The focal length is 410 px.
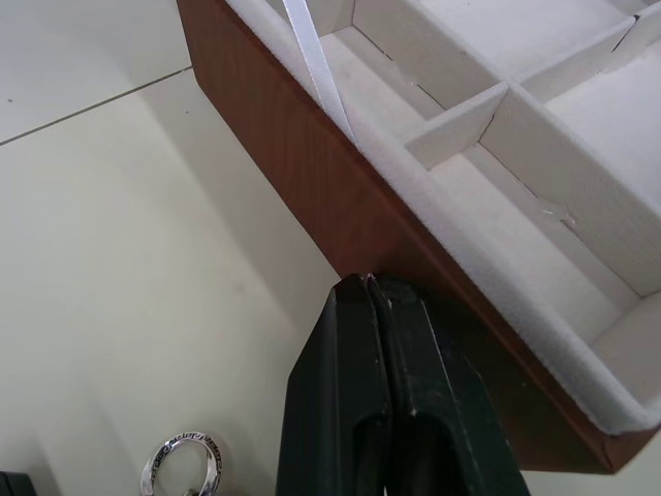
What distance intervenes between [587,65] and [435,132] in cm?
8.5

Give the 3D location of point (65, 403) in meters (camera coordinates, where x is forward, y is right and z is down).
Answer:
(0.109, -0.072, 0.043)

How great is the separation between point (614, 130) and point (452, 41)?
78 mm

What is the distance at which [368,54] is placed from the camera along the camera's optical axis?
0.167 meters

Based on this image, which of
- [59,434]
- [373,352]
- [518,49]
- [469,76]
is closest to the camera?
[373,352]

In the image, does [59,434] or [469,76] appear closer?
[59,434]

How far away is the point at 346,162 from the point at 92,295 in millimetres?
92

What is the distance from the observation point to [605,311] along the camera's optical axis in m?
0.126

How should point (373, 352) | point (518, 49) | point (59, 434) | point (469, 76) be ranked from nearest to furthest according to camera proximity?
1. point (373, 352)
2. point (59, 434)
3. point (469, 76)
4. point (518, 49)

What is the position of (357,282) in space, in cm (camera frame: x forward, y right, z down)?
(8.9, 0.6, 0.8)

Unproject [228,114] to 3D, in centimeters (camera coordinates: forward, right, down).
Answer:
(14.5, -3.6, -4.7)

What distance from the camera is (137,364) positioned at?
11.5cm

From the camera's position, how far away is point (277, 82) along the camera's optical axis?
9.7 cm

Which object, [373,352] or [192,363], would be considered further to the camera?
[192,363]

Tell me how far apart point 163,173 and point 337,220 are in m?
0.078

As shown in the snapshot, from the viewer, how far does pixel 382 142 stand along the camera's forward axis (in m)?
0.082

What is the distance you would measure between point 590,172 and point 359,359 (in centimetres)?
10.5

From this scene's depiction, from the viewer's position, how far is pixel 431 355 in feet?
0.222

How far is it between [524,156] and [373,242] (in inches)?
3.10

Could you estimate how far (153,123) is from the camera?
0.519 feet

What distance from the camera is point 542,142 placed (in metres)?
0.132

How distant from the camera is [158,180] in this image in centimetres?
14.7

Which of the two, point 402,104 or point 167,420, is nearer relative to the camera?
point 167,420
